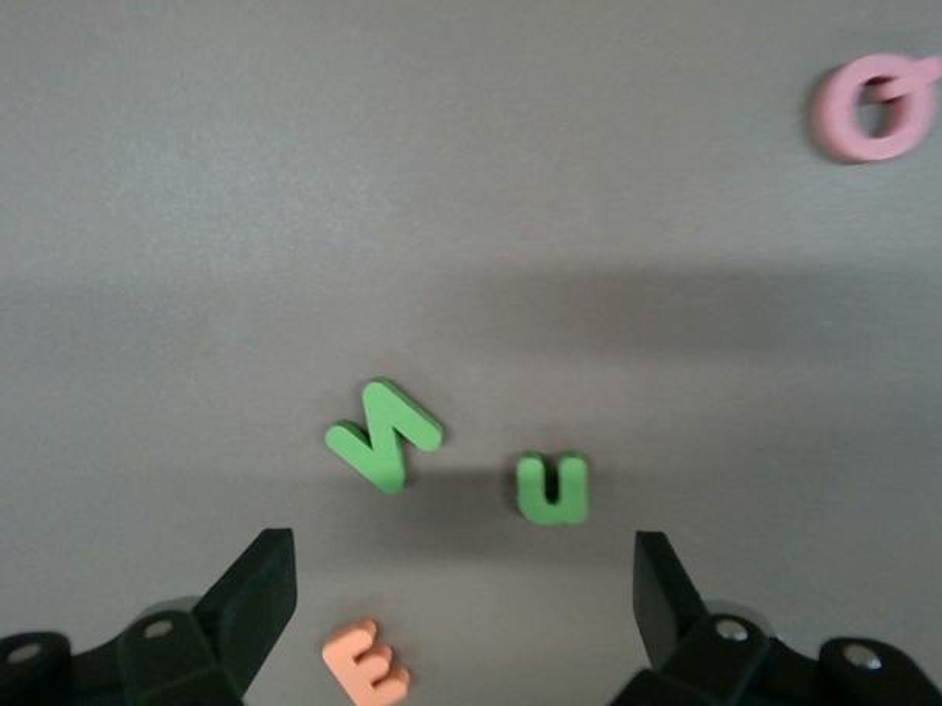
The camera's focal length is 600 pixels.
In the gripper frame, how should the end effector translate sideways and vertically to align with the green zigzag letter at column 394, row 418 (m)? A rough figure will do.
Left: 0.03 m, up: 0.03 m.
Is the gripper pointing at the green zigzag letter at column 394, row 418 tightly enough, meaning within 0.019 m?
No.
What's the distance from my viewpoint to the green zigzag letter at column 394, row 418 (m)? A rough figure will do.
0.20 m.
